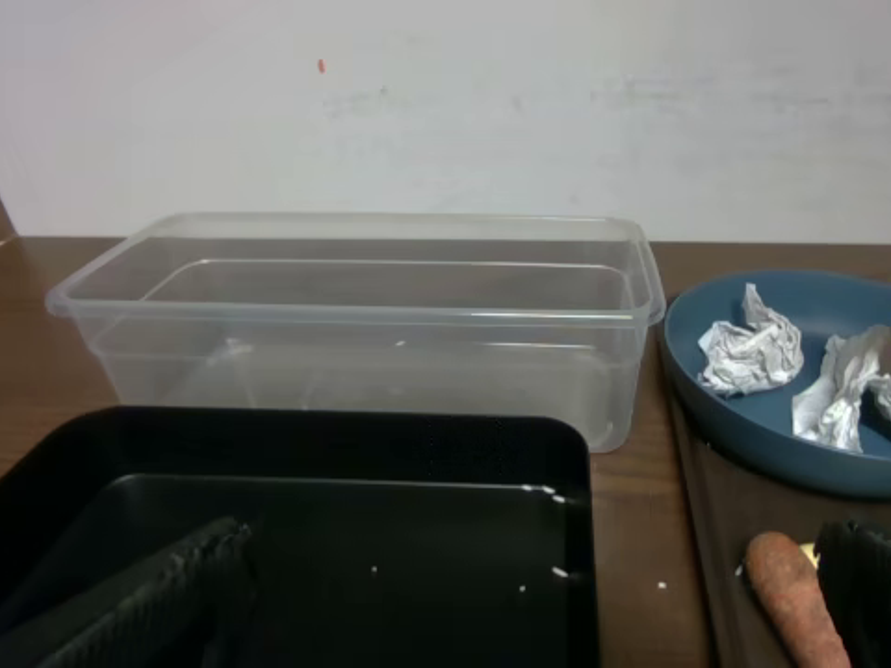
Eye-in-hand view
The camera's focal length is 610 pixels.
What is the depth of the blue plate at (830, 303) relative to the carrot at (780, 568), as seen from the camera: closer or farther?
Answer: Farther.
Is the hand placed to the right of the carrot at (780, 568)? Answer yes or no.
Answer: No.
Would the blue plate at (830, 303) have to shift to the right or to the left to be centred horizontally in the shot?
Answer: Left.
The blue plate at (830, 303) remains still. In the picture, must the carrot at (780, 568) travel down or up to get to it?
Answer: Up.
